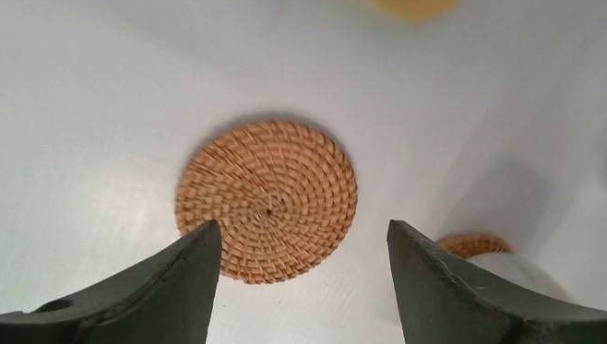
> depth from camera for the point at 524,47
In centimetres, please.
approximately 23.6 centimetres
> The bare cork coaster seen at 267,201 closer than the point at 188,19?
no
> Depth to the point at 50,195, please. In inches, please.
approximately 8.1 inches
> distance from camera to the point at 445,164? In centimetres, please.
approximately 25.7 centimetres
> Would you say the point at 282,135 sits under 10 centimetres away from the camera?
no
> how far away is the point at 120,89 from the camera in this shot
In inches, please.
approximately 7.7 inches
